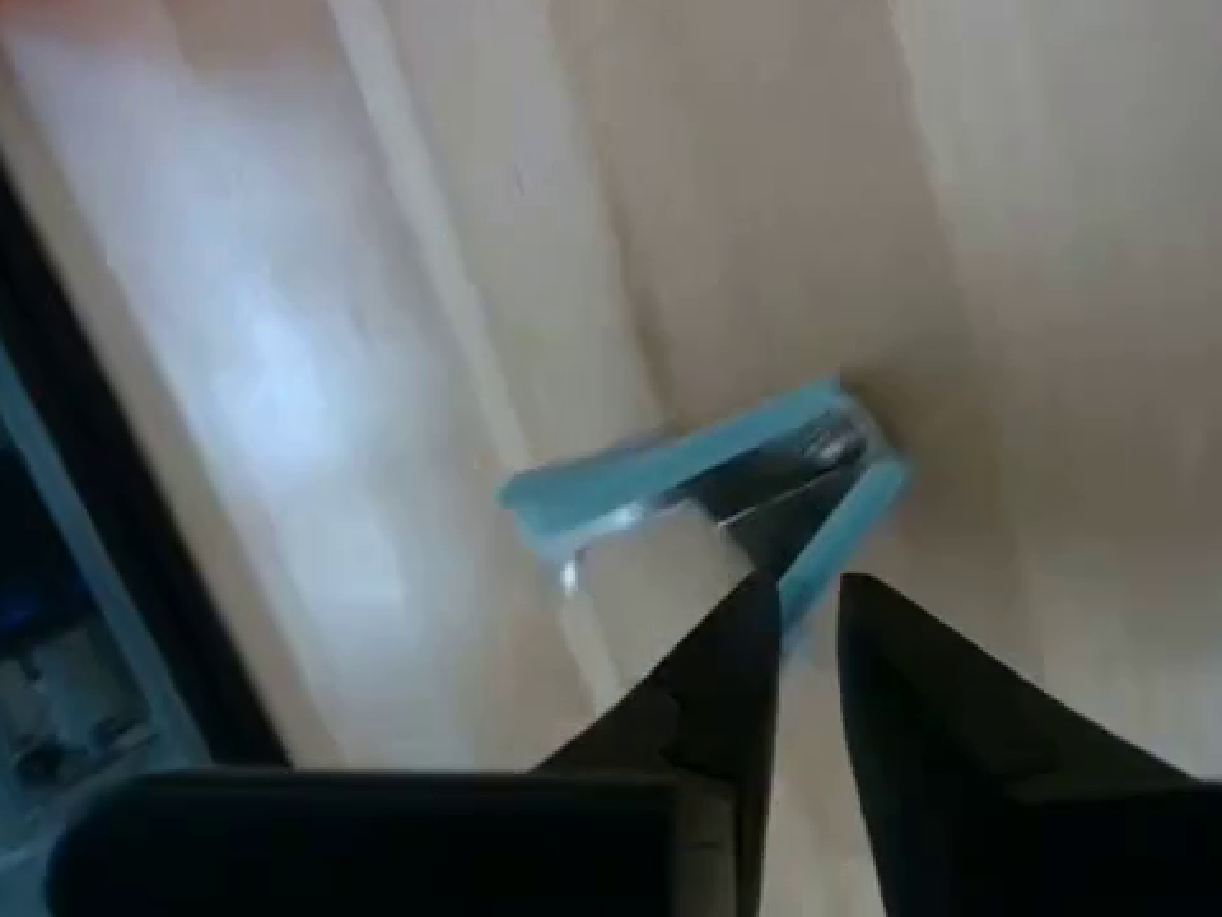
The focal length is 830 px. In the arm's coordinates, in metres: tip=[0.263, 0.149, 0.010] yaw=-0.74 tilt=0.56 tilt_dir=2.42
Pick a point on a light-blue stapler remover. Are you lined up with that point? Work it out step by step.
Light-blue stapler remover: at (698, 485)
Where the gripper would land: (857, 558)
Gap right in the picture ~ -0.020 m
Gap up in the picture ~ 0.013 m
Picture right, in the arm's axes = (cos(yaw), sin(yaw)) = (cos(-0.74), sin(-0.74)) = (0.738, -0.674)
Picture up, in the arm's axes = (-sin(yaw), cos(yaw)) = (0.674, 0.738)
Move = gap right * picture right + gap up * picture up = -0.020 * (0.738, -0.674) + 0.013 * (0.674, 0.738) = (-0.006, 0.023) m
Goal = tip + move = (0.263, 0.149) + (-0.006, 0.023) = (0.257, 0.172) m
Distance to move = sqrt((-0.006)**2 + 0.023**2) = 0.024 m
Lined up (within 0.02 m)? 0.024 >= 0.02, so no
